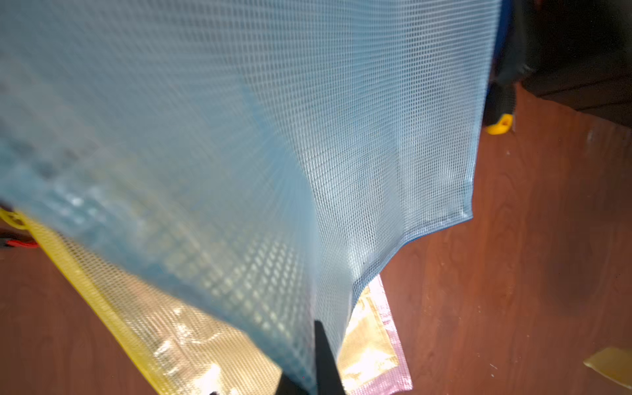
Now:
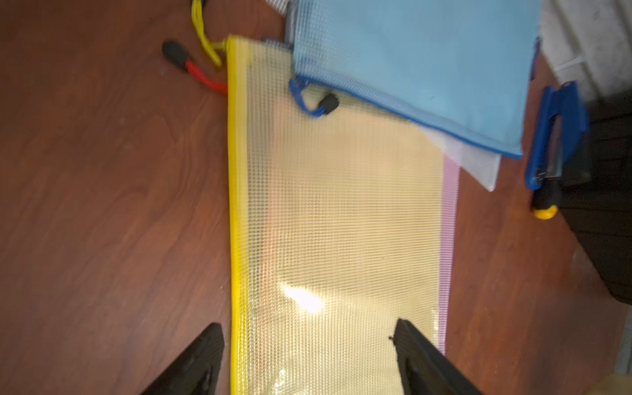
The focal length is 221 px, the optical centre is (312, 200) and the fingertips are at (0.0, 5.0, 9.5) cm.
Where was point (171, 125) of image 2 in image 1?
[35, 288]
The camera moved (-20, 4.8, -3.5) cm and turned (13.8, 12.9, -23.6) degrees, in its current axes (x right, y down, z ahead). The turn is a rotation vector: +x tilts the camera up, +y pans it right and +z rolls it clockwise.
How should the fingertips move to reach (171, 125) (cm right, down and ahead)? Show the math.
Match in image 1: (35, 288)
Lens distortion: small
Corrected for the turn = (35, 288) rotated by (-13.8, -12.9, 23.6) degrees = (-225, 204)
Parallax in x = -225 - 171 = -396 px
Pixels from centre = -225 - 312 = -537 px
Depth = (focal length * move right - pixels from centre * move ahead) / parallax = (221 * (-20) - (-537) * (-3.5)) / (-396) = (-4420 - 1879.5) / (-396) = -6299.5 / (-396) = 15.9 cm
Right of the camera: about -10.1 cm
Down from the camera: about -5.0 cm
From the fingertips = (right, down, depth) - fingertips = (-10.1, -5.0, 15.9) - (0.0, 5.0, 9.5) = (-10.1, -10.0, 6.4) cm
Between the fingers? no
